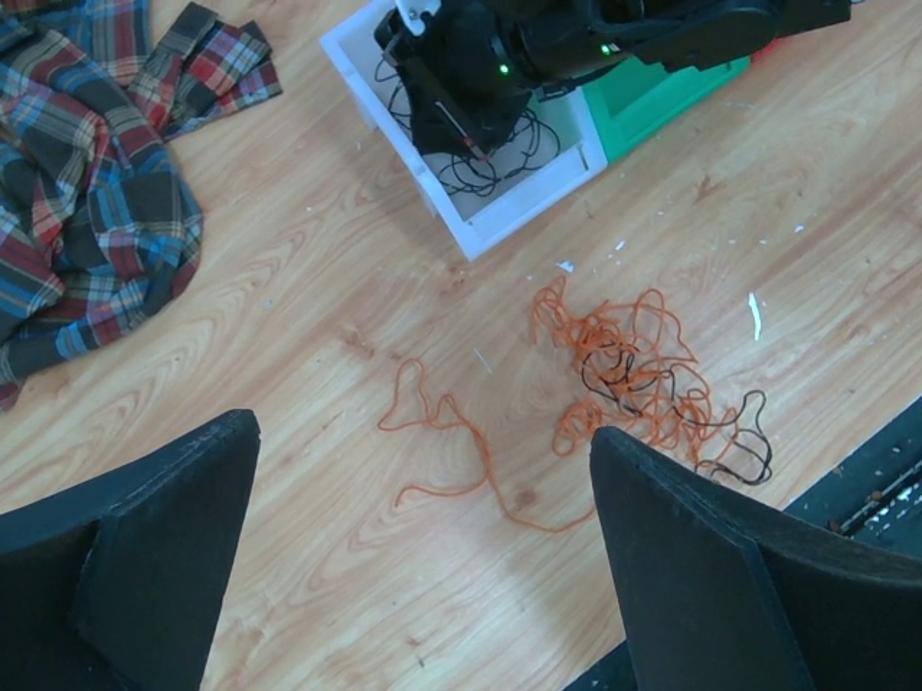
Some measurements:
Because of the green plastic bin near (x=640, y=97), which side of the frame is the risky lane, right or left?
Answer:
right
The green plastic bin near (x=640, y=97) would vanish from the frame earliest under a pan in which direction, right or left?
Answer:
left
